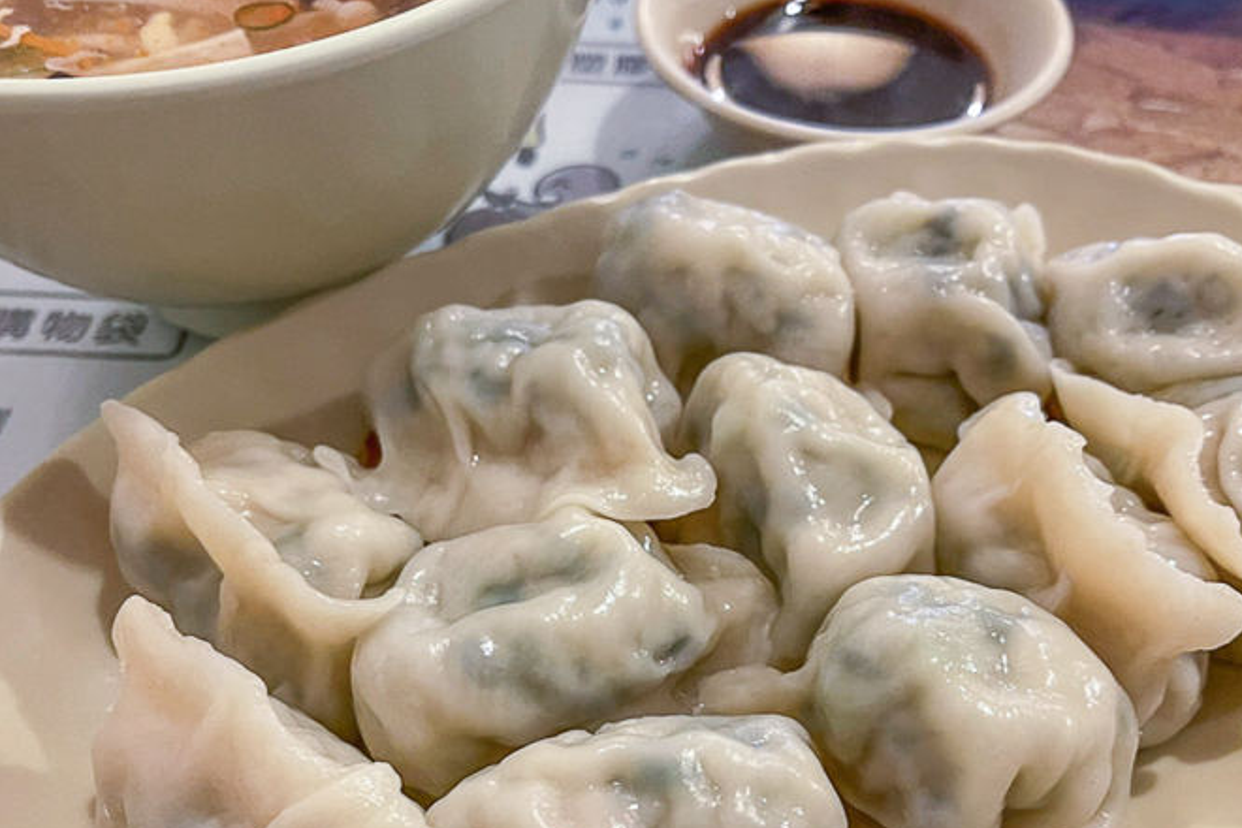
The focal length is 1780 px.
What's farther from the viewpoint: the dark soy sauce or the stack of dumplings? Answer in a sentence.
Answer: My answer is the dark soy sauce.
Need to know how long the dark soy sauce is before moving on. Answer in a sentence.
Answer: I make the dark soy sauce about 6.8 centimeters.
